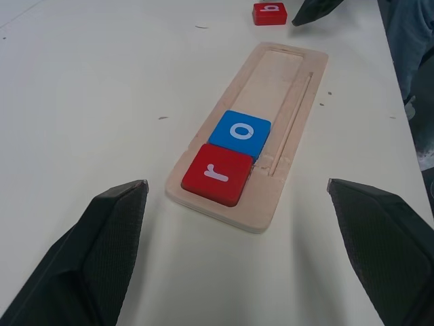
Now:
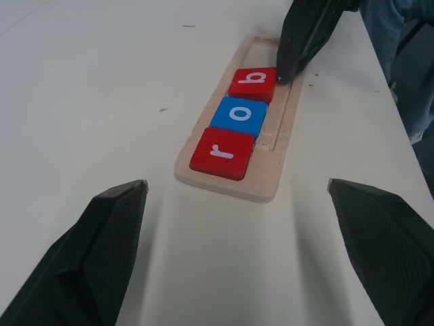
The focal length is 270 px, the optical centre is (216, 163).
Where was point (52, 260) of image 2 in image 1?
on the gripper
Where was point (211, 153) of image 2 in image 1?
[205, 173]
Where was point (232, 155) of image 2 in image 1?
[227, 178]
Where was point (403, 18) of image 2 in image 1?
[430, 31]
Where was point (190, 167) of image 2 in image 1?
[182, 186]
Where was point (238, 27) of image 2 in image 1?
[252, 33]
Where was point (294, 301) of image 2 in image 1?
out of view
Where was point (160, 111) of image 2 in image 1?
[160, 118]
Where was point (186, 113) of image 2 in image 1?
[187, 124]
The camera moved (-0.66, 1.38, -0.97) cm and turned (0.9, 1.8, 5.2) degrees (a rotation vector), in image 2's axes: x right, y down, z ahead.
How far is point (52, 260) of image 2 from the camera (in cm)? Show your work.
In image 1: it moves with the camera, so can't triangulate
Depth ≈ 6.0 cm
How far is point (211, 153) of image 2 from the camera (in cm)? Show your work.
In image 1: (205, 173)
Lens distortion: small
Without the rotation = (205, 173) rotated by (-0.9, -1.8, -5.2) degrees = (198, 179)
Shift in y = 179 − 153 = 26 px
Pixels from centre = 179 − 163 = 16 px
Depth = (focal length × move down − pixels from centre × move ahead) / shift = (270 × 1.38 − 16 × (-0.97)) / 26 = (372.6 − (-15.52)) / 26 = 388.12 / 26 = 14.9 cm
